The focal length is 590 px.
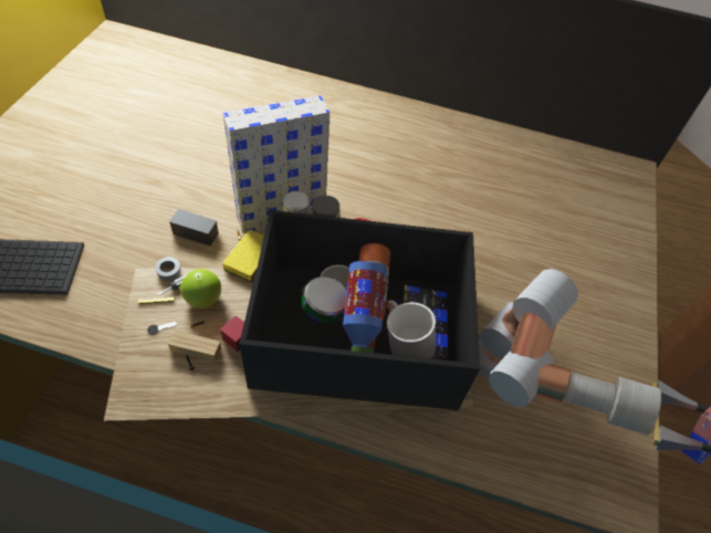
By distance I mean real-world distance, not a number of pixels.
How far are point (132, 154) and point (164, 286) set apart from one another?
0.419 meters

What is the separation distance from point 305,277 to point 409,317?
0.928ft

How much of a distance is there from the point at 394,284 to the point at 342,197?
0.280 m

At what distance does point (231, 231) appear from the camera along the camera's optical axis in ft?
4.363

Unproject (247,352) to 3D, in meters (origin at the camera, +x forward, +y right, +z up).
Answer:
(0.987, -0.181, -0.144)

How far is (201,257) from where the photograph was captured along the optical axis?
1.281 m

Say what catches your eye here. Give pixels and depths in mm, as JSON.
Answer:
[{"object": "block", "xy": [194, 227], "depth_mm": 1274}, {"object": "sponge", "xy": [244, 257], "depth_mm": 1256}, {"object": "mug", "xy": [411, 328], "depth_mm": 1107}, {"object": "box", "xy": [276, 156], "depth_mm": 1185}]

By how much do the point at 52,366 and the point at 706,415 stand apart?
76.49 inches

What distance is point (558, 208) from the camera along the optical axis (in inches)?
57.03

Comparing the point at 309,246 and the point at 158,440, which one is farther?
the point at 158,440

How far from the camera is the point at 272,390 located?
1.100 metres

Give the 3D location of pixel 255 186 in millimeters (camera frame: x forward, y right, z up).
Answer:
(1228, -206, 166)

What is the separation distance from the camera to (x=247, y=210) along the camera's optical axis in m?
1.275

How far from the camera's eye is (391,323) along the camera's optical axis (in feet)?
3.482

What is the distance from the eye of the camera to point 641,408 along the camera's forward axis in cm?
87.2

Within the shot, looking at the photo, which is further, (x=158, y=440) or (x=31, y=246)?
(x=158, y=440)

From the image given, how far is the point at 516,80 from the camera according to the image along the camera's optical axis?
5.002 ft
